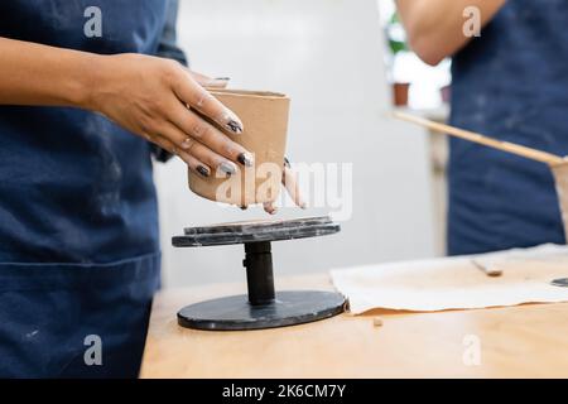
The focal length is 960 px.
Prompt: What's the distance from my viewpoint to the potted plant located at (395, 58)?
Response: 111.8in from the camera.

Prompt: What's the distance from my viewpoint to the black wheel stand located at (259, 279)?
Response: 41.8in from the camera.

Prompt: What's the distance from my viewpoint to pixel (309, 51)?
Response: 92.9in from the camera.

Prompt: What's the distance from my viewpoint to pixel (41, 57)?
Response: 40.9in from the camera.

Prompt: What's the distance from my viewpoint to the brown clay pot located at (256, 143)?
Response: 40.8in from the camera.

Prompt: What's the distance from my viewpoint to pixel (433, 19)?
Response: 57.6in from the camera.

